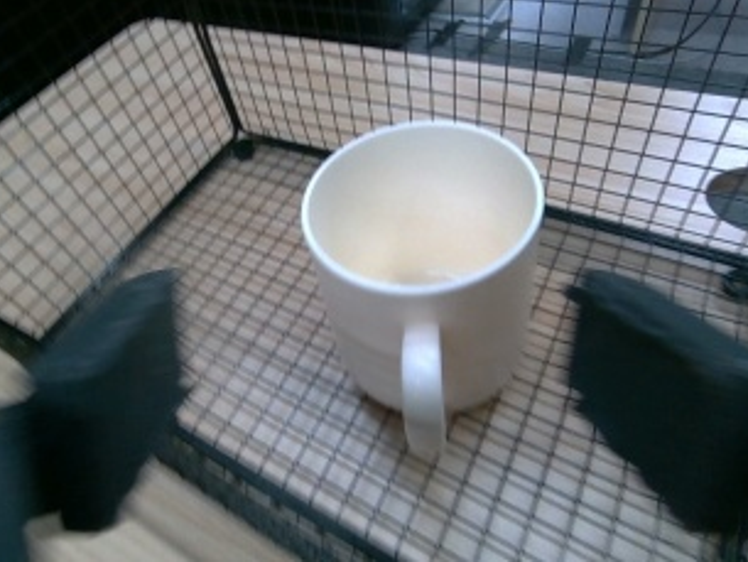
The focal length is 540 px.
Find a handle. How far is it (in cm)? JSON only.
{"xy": [423, 388], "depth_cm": 15.3}
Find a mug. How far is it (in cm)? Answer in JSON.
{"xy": [420, 266], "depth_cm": 25.8}
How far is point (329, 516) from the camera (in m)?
0.213
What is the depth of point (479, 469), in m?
0.211
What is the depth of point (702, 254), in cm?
25.0
